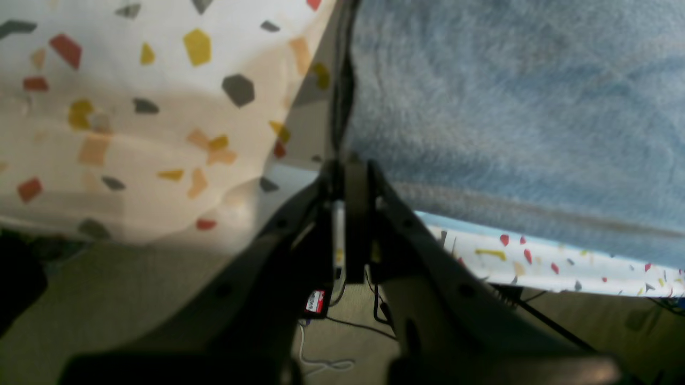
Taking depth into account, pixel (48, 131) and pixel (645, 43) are 34.2 cm apart.
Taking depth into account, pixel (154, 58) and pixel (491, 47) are 16.9 cm apart.
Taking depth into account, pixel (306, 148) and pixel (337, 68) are 4.4 cm apart.
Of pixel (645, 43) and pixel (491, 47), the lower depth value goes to pixel (491, 47).
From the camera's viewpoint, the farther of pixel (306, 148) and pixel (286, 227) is pixel (306, 148).
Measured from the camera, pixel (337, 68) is 14.7 cm away.
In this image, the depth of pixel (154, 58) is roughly 12.6 cm.
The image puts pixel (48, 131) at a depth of 11.6 cm.
